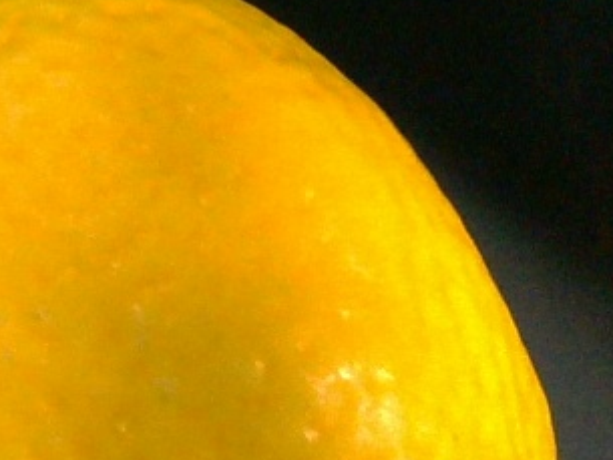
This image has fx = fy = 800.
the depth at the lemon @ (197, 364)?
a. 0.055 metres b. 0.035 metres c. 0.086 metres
a. 0.055 metres
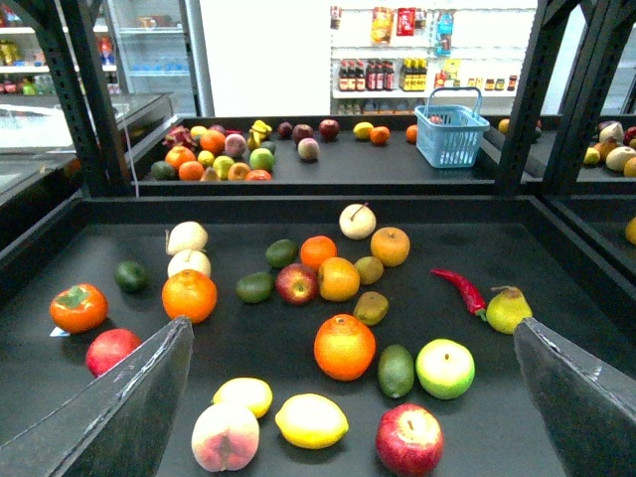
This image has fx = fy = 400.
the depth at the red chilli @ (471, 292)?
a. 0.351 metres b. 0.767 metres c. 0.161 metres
b. 0.767 metres
